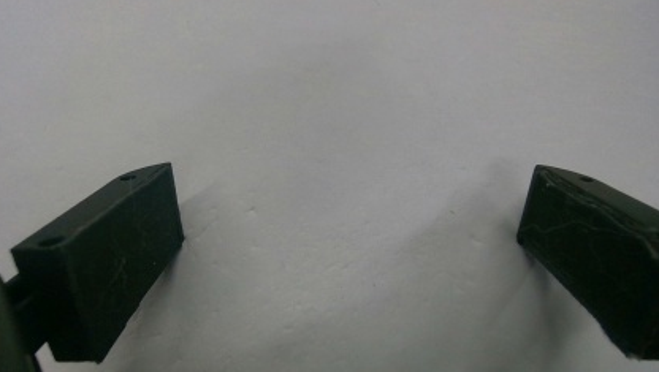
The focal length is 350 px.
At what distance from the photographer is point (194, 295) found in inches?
3.56

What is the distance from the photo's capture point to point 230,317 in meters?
0.09

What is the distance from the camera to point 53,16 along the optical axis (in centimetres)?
12.4

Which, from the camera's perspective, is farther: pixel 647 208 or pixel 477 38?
pixel 477 38

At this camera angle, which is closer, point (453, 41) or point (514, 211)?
point (514, 211)

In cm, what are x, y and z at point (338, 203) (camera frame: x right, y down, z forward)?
(0.3, 0.5, 10.1)

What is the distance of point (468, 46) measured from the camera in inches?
4.84

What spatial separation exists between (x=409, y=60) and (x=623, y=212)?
0.08 m

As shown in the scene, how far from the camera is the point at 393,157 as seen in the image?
10.6cm

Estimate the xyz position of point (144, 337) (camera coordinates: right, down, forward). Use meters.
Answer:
(-0.047, 0.039, 0.087)

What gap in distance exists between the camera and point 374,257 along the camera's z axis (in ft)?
0.31

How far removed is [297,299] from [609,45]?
0.14 m

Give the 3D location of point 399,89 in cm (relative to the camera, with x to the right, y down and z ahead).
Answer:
(2.4, -3.2, 11.6)

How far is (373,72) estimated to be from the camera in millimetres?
118

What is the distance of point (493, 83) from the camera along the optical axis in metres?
0.12

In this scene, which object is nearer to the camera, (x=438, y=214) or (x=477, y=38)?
(x=438, y=214)

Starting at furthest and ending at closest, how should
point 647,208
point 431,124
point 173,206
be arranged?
point 431,124 > point 173,206 > point 647,208

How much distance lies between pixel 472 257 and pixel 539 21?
0.10 metres

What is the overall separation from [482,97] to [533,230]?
54 millimetres

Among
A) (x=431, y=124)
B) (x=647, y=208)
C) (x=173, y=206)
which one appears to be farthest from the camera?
(x=431, y=124)

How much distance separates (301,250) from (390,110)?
0.176 feet

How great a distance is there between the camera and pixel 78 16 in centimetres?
12.4

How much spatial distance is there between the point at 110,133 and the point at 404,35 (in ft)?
0.34
